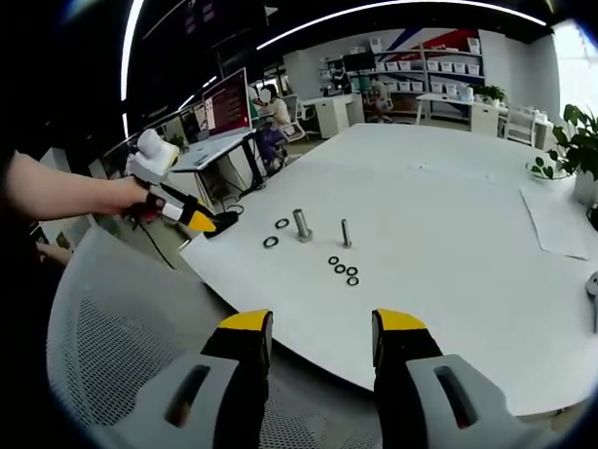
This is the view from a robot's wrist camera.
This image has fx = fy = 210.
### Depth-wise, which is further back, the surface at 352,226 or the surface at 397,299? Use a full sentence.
Of the two, the surface at 352,226 and the surface at 397,299, the farther is the surface at 352,226.

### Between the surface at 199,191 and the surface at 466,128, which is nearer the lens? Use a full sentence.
Between the surface at 466,128 and the surface at 199,191, the one more in the foreground is the surface at 199,191.

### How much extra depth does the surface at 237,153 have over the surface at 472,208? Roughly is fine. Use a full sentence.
The difference in camera distance, the surface at 237,153 minus the surface at 472,208, is 1.70 metres.

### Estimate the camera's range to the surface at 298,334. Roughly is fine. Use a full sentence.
The surface at 298,334 sits 0.26 metres from the camera.

